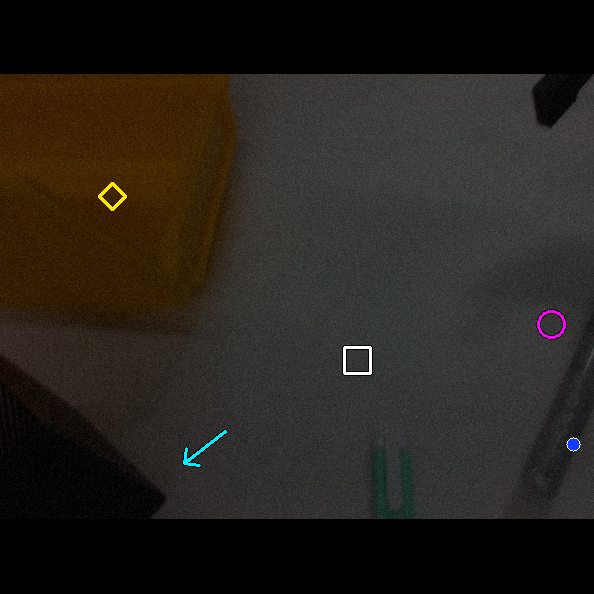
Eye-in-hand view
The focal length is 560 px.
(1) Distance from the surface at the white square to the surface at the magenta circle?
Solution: 92 millimeters
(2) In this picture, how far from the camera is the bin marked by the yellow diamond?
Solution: 352 millimeters
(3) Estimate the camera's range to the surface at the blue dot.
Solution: 230 millimeters
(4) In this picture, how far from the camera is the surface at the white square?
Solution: 274 millimeters
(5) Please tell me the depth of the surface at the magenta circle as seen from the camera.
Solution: 269 millimeters
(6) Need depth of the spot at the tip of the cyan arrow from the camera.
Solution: 260 millimeters
